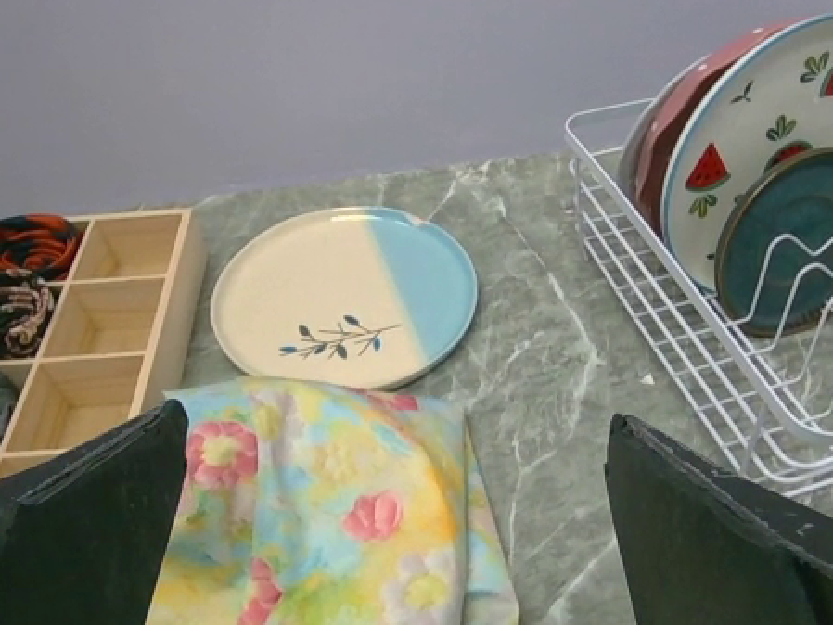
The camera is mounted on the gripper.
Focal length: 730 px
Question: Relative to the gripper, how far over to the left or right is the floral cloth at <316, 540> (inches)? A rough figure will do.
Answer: Around 2 in to the left.

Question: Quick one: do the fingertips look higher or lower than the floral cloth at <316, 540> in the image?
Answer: The fingertips are higher in the image.

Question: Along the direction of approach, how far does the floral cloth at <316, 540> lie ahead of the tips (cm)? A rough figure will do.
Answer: Approx. 9 cm.

